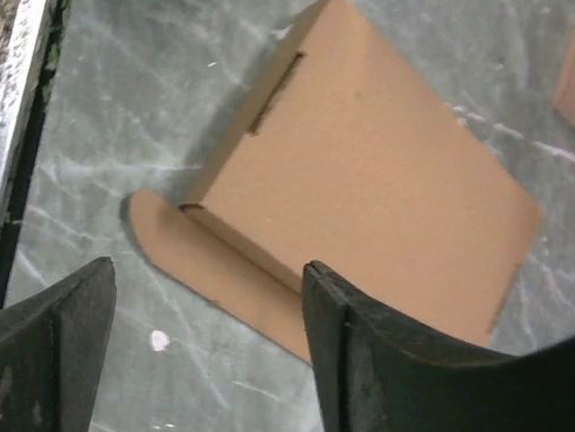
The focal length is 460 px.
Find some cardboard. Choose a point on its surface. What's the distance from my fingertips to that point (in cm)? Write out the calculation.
Where the fingertips would meet: at (216, 264), depth ~ 14.9 cm
Cardboard: at (343, 165), depth ~ 22.9 cm
Ahead = object depth - fingertip depth = 22.9 - 14.9 = 8.0 cm
Right of the fingertips ~ 6.1 cm
Down from the fingertips ~ -4.0 cm
Straight-line distance = sqrt(ahead**2 + right**2 + down**2) = sqrt(8.0**2 + 6.1**2 + (-4.0)**2) = 10.8 cm
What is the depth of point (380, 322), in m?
0.089
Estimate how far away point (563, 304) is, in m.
0.360
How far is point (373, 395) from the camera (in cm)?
7.8
